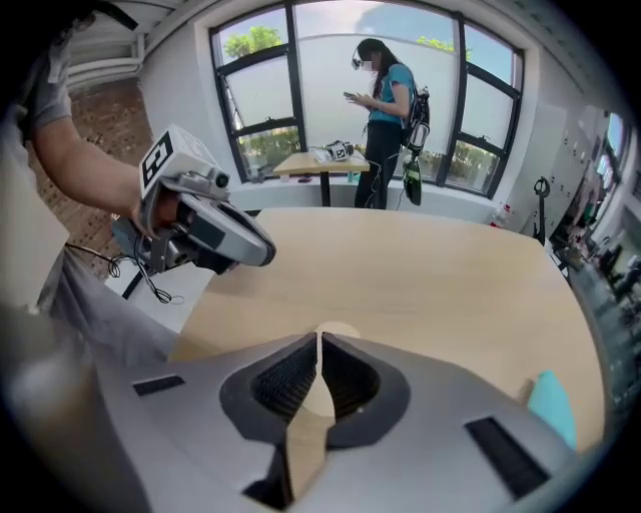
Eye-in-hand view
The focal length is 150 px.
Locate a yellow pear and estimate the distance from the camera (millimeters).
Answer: I can't find the yellow pear in this picture.
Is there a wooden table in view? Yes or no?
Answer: yes
